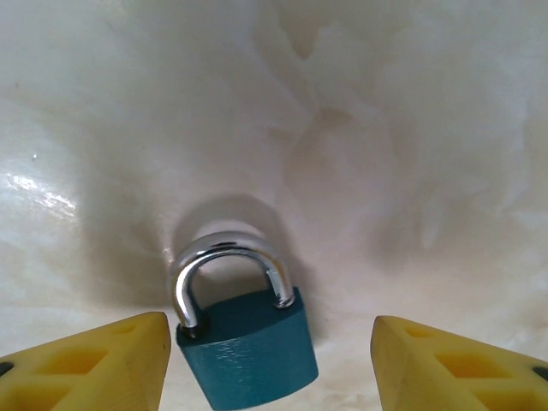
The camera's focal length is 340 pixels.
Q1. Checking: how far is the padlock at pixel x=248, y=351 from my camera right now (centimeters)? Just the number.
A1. 9.2

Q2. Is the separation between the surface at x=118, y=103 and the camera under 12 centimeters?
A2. yes

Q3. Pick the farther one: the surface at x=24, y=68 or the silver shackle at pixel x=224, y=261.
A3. silver shackle at pixel x=224, y=261

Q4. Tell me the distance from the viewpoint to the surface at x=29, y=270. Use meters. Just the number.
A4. 0.087

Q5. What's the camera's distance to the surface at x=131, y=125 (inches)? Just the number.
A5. 2.9

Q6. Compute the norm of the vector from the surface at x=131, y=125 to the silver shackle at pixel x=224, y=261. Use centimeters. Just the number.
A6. 4.4

